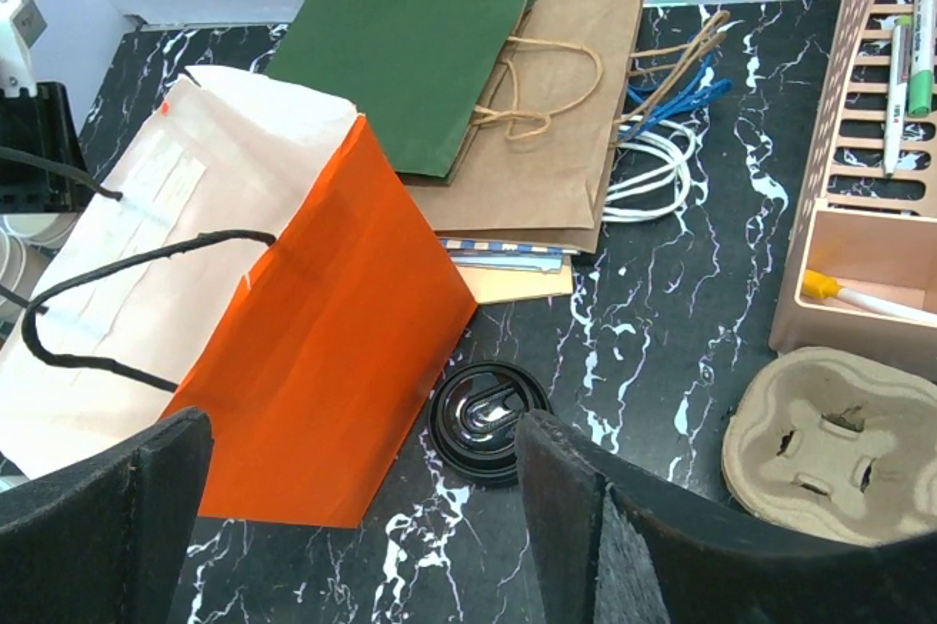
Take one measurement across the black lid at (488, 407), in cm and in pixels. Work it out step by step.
Actual size ≈ 8.5 cm
Opposite edges: (460, 473), (508, 364)
Apparent size = √((508 − 460)² + (473 − 364)²) = 119 px
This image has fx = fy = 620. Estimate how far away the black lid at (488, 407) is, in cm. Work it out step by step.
Distance from the camera = focal length × actual size ÷ apparent size = 620 × 8.5 ÷ 119 = 44.3 cm
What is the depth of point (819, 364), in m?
0.35
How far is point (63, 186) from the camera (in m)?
0.48
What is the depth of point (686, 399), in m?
0.44
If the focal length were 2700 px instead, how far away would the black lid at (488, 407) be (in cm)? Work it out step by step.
Distance from the camera = focal length × actual size ÷ apparent size = 2700 × 8.5 ÷ 119 = 192.9 cm
